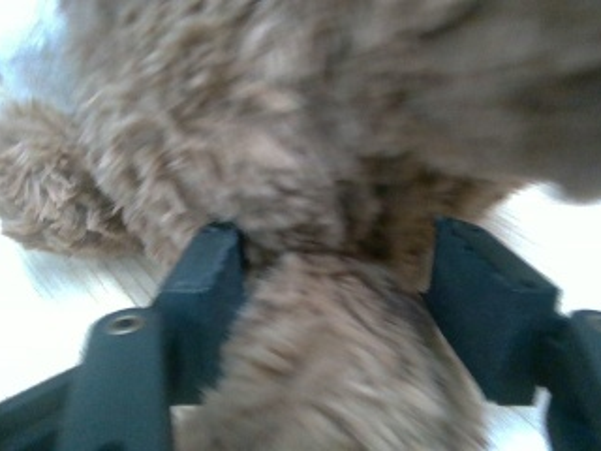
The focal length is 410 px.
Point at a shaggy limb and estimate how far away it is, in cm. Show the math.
Location: (59, 217)
Opposite edges: (1, 112), (79, 254)
Size in pixels = √((79 - 1)² + (254 - 112)²) = 162 px
Real size ≈ 5.9 cm
Depth = focal length · real size / size in pixels = 410 · 5.9 / 162 = 14.9 cm
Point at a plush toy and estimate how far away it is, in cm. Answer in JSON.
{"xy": [320, 121], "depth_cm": 8.3}
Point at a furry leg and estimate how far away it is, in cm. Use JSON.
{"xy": [346, 380], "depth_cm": 7.4}
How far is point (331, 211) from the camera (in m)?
0.087
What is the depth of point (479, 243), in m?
0.087
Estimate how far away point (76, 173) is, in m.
0.138
